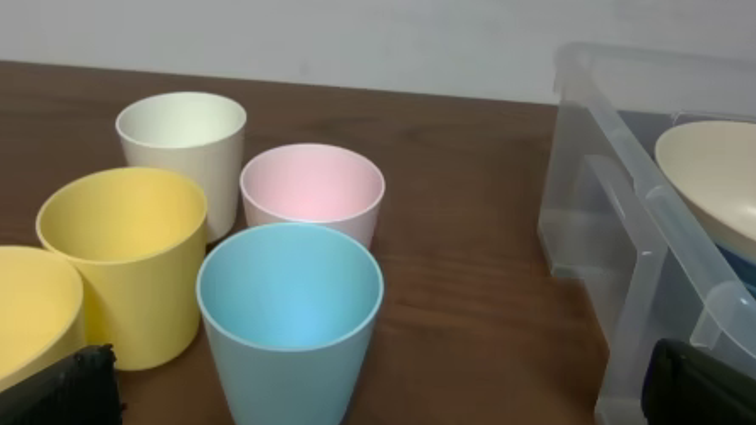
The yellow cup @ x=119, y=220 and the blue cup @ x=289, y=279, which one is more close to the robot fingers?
blue cup

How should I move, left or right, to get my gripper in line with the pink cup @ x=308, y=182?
left

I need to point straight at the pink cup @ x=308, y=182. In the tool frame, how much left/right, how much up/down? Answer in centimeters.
left: 4 and down: 8

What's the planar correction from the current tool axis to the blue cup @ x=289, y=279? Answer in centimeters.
left: 4 and down: 9

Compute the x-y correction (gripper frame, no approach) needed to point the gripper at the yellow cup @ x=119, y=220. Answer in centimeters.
left: 14 and down: 8

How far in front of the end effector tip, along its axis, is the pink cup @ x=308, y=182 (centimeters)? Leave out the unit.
23

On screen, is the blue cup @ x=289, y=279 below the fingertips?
no

